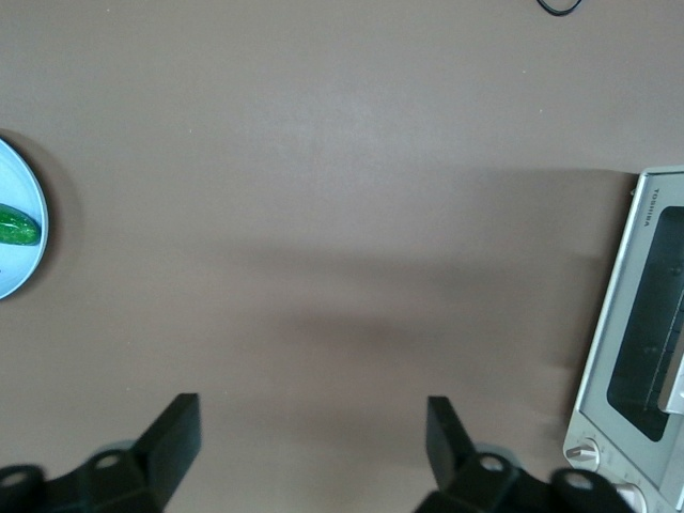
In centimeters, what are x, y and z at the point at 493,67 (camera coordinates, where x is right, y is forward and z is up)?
(17.0, 47.6, 22.1)

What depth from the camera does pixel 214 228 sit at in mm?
513

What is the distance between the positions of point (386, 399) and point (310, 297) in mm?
169

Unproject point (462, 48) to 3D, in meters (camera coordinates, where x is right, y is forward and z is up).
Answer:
(0.134, 0.474, 0.242)

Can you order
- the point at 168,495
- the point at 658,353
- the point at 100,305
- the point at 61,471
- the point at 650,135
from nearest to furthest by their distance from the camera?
the point at 168,495, the point at 658,353, the point at 650,135, the point at 100,305, the point at 61,471

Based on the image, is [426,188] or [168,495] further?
[426,188]

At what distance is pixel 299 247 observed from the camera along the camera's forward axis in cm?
51.4

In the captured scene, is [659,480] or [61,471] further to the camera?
[61,471]

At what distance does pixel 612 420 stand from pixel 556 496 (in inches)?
17.78

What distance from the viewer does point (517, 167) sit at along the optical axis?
0.492 m

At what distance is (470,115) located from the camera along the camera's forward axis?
48.5 cm

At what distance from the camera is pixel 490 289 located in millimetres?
516

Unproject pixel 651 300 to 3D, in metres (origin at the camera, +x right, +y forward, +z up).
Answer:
(0.321, 0.430, -0.046)

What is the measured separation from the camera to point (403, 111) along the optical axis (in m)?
0.486

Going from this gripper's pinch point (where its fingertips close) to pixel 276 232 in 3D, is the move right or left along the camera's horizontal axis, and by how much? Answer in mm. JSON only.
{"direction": "left", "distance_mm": 78}

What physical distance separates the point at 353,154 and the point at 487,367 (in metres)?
0.321

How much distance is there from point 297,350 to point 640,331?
394 millimetres

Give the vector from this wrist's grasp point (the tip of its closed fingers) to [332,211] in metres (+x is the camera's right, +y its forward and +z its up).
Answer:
(-0.007, 0.351, 0.110)

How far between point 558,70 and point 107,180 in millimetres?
557

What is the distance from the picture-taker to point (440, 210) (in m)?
0.503

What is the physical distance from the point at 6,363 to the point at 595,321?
30.59 inches

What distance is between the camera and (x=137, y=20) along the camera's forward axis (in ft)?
1.563

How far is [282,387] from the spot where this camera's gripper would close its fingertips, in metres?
0.414

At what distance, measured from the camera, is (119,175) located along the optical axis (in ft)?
1.658

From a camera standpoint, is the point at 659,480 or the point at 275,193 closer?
the point at 659,480

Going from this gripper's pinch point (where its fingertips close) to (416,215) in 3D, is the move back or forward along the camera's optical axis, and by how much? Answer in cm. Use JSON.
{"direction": "forward", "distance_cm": 34.9}

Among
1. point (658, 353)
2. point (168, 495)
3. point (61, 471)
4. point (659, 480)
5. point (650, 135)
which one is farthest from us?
point (61, 471)
